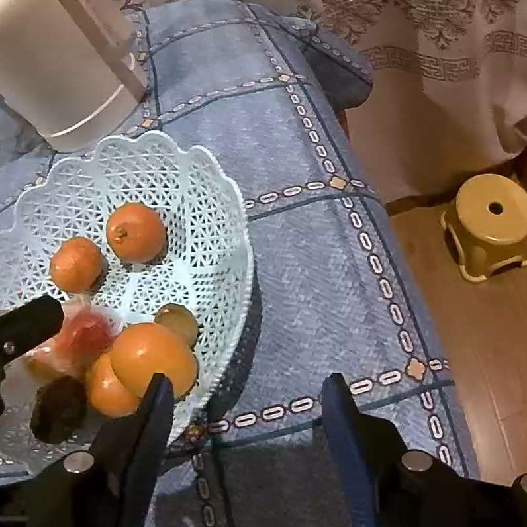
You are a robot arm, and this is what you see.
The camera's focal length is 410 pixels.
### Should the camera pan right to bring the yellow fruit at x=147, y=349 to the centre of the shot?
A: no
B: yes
A: no

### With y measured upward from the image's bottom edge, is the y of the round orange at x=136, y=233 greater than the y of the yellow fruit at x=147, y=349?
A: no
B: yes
B: yes

